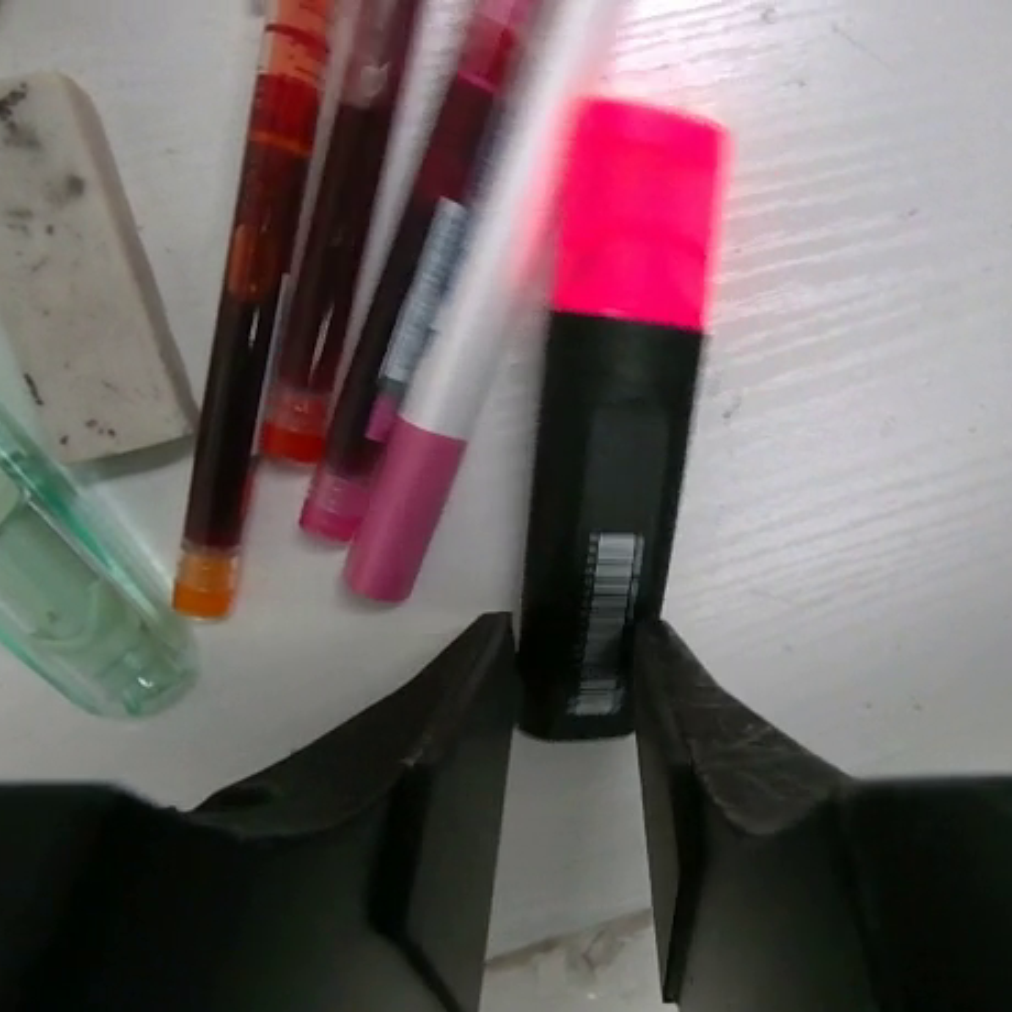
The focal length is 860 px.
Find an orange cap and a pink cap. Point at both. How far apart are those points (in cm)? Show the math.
Orange cap: at (205, 592), depth ≈ 14.7 cm
Pink cap: at (639, 192), depth ≈ 12.9 cm
Difference across the image ≈ 9.6 cm
Depth difference = 14.7 − 12.9 = 1.8 cm
Straight-line distance = √(difference across the image² + depth difference²) = √(9.6² + 1.8²) = 9.8 cm
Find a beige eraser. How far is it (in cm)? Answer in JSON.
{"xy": [29, 170], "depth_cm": 12.5}
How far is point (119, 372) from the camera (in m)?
0.133
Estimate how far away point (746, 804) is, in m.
0.069
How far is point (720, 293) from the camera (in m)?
0.154
